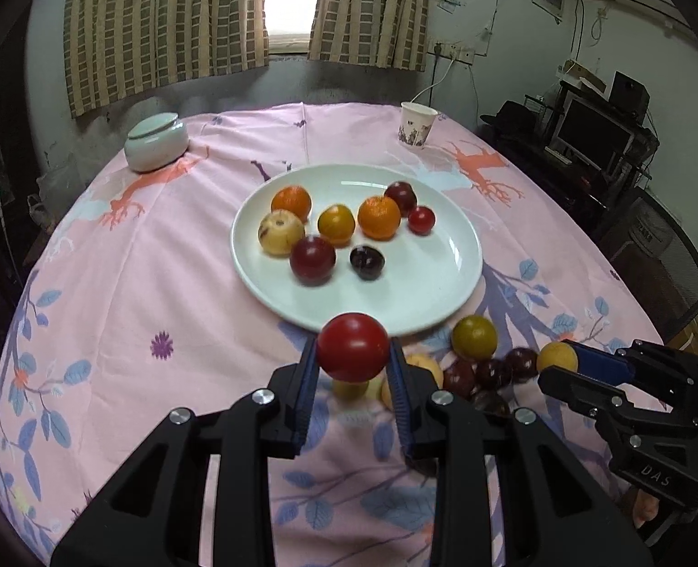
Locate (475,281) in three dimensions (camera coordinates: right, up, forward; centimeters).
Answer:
(11.4, 0.1, 23.4)

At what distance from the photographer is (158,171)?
39.3 centimetres

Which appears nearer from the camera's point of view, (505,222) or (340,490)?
(340,490)

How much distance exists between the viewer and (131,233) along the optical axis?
0.927ft

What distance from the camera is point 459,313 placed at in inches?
9.82

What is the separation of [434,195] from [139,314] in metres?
0.36

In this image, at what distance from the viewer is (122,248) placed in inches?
10.45

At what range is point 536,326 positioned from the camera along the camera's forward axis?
0.799 ft

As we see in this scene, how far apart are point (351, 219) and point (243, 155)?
0.28 meters

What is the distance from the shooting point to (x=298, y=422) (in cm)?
7.7

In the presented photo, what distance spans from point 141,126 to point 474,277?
0.59 meters

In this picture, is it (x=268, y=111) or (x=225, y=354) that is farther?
(x=268, y=111)

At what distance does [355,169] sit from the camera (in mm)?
353

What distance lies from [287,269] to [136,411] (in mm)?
193

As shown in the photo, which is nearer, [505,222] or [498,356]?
[498,356]

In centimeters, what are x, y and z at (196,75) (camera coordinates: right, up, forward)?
(-53.4, 71.2, 65.7)

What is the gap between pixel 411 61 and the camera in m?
0.82

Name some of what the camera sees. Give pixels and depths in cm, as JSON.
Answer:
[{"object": "red tomato", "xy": [353, 347], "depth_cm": 10.4}, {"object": "pink leaf-print cloth", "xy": [123, 275], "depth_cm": 24.0}]
